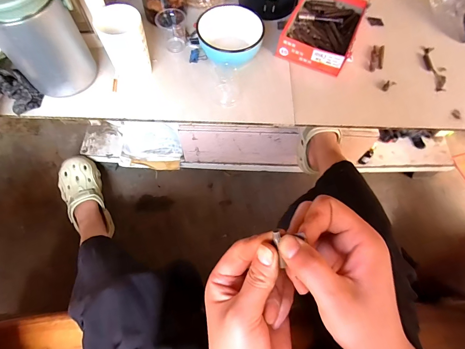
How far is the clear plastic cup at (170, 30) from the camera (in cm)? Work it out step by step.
Edge pixels: (171, 8), (171, 52)
Real size ≈ 9.7 cm
Size in pixels = 52 - 8 = 44 px
Focal length ≈ 280 px
Depth = focal length · real size / size in pixels = 280 · 9.7 / 44 = 61.7 cm
